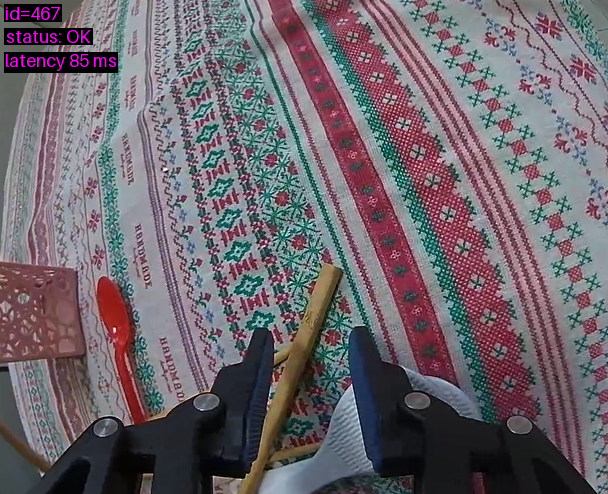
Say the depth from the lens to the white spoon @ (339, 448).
Looks like 128 millimeters.
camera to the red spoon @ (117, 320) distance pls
Looks like 188 millimeters.
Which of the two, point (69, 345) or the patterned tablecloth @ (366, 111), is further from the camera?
point (69, 345)
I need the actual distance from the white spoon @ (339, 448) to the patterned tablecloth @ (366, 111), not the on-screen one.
~150 millimeters
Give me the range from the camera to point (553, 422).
Roughly 99 millimeters.
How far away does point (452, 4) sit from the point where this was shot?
The camera is 128 millimeters from point (452, 4).
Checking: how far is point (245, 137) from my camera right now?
Somewhere near 172 millimeters.
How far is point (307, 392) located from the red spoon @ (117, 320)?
That's roughly 128 millimeters.
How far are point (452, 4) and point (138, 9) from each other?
Somewhere around 308 millimeters.
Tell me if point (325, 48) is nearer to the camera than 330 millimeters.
Yes
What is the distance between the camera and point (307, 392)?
Maybe 144 millimeters.
